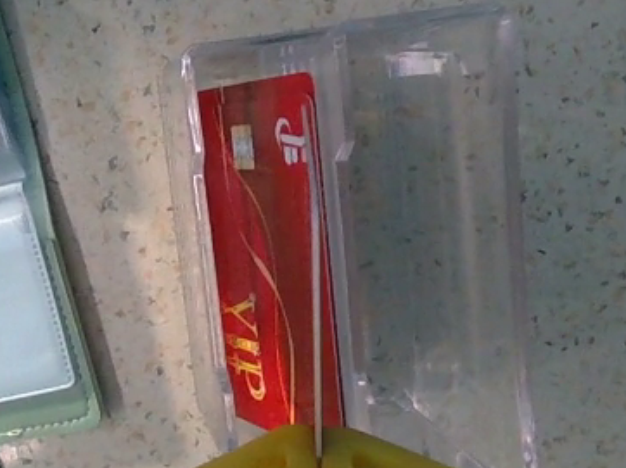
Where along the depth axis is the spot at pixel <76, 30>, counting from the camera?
7.5 in
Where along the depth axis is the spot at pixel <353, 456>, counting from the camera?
3.2 in
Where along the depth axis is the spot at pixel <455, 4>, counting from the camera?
7.2 in
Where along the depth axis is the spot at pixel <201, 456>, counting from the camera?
8.3 in
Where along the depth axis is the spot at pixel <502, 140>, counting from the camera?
7.5 in
